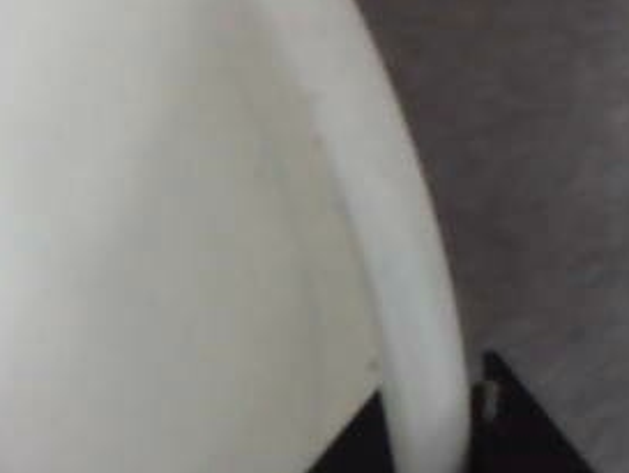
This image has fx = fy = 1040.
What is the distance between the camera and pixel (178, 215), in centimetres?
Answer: 14.8
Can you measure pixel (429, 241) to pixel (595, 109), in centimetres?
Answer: 12.7
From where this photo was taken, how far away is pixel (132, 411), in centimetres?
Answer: 17.5
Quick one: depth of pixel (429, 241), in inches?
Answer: 3.5
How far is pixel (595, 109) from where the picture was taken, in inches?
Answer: 8.0
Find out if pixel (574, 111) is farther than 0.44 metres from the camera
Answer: no
